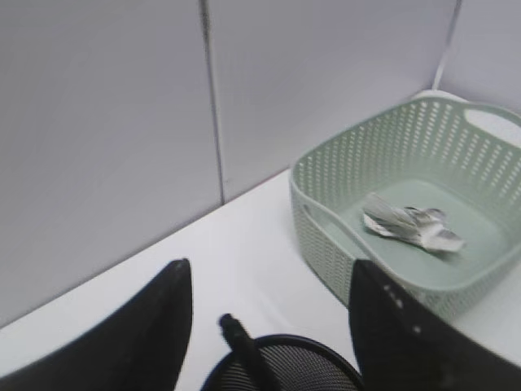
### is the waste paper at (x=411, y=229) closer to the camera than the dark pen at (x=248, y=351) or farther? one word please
Farther

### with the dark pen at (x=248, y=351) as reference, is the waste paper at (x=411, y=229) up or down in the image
Up

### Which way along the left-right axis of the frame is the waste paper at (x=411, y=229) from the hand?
Right

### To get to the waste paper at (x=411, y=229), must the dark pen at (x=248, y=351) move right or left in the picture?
Right

